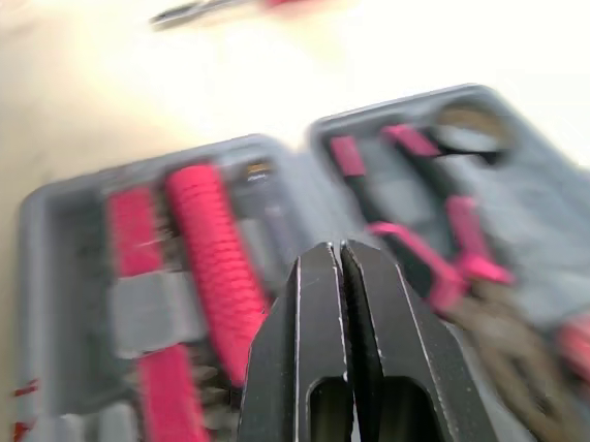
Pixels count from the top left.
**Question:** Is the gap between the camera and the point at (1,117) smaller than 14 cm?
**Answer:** no

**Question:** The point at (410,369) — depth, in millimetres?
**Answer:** 58 mm

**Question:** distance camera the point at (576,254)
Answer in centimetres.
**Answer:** 16.9 cm

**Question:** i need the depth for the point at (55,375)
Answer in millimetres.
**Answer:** 130 mm

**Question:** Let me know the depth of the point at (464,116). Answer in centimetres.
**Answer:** 21.2 cm

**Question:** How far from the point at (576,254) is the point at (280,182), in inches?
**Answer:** 5.2 in

